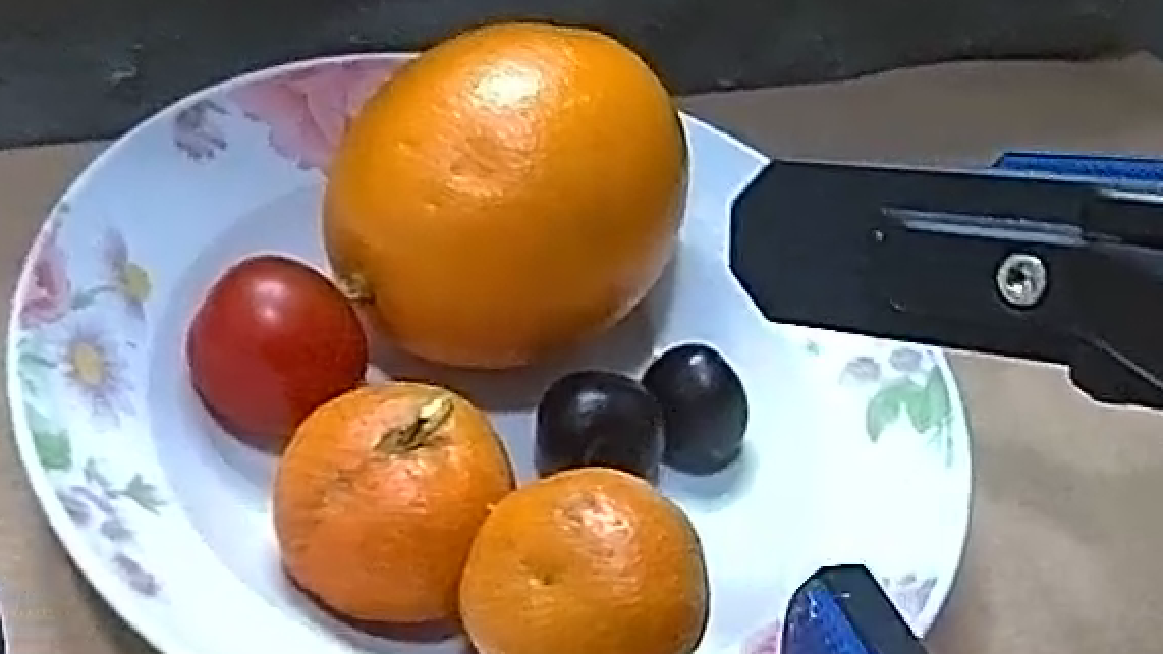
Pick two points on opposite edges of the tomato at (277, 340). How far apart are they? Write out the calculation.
Real size: about 3.2 cm
Edge pixels: (201, 402), (337, 292)
Size in the image = sqrt((337 - 201)^2 + (402 - 292)^2) = 175 px
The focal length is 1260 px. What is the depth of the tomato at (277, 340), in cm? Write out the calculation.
Distance = focal length * real size / size in the image = 1260 * 3.2 / 175 = 23.0 cm
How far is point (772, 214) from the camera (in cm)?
13.4
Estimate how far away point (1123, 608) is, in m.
0.229
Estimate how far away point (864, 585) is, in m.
0.109
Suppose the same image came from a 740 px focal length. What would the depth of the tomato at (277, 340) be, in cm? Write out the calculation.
Distance = focal length * real size / size in the image = 740 * 3.2 / 175 = 13.5 cm
